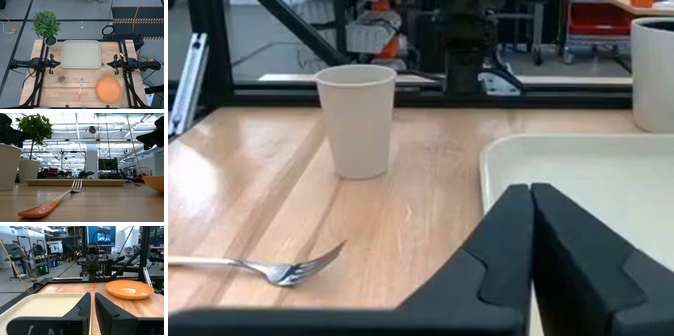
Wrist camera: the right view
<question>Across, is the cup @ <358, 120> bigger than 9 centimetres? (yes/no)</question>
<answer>no</answer>
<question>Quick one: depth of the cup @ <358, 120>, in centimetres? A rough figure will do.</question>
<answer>50</answer>
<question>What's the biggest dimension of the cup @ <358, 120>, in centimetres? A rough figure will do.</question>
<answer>12</answer>
